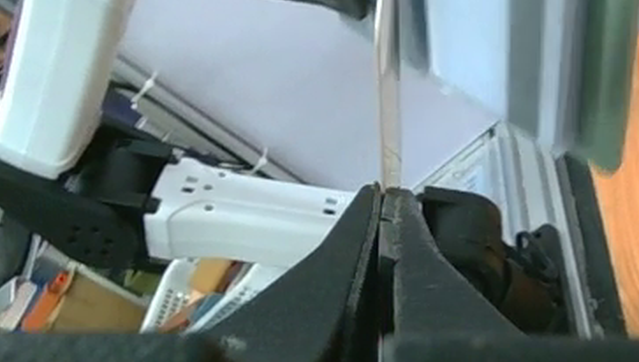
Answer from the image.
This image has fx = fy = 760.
Query: For the spot at (x=227, y=108) and the spot at (x=532, y=187), which is farther from the camera?
Result: The spot at (x=227, y=108)
Query: For the spot at (x=370, y=51) and the spot at (x=173, y=211), which is farther from the camera?
Result: The spot at (x=370, y=51)
Query: Check: the spot at (x=574, y=99) nearer than 10 cm to camera? True or false?
Result: False
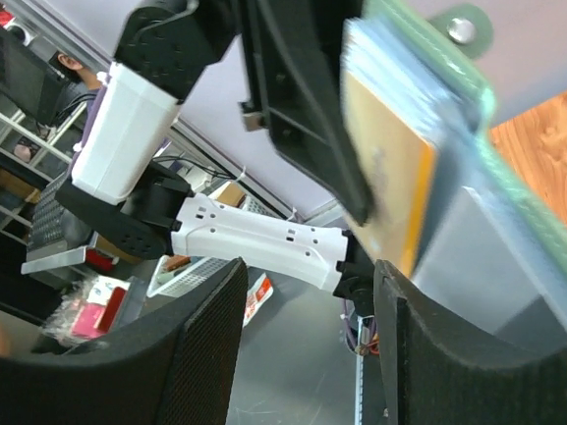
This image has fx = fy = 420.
Query: For the spot at (x=141, y=101) and the spot at (x=560, y=214), which is farther from the camera?
Result: The spot at (x=560, y=214)
Query: For the spot at (x=158, y=253) and the spot at (x=319, y=99), which is farther from the camera?
Result: The spot at (x=158, y=253)
Query: Check: the spot at (x=138, y=248) nearer than 26 cm to camera? True or false?
Result: False
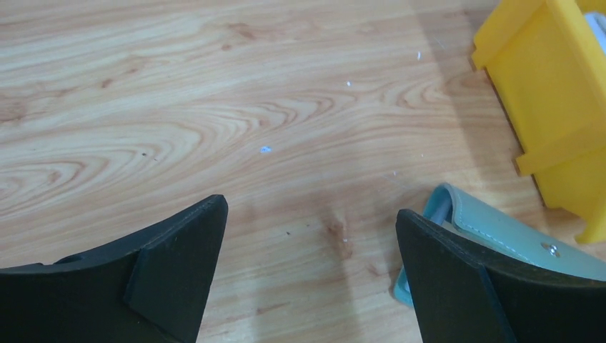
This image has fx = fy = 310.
Query: For the spot at (x=166, y=63) and the spot at (x=584, y=73), which is farther from the camera?
Result: The spot at (x=166, y=63)
Query: For the spot at (x=188, y=276) and the spot at (x=303, y=162), which is farther from the camera?
Result: The spot at (x=303, y=162)
Query: Check: the spot at (x=570, y=264) nearer than 8.2 cm to camera? True or false?
Result: False
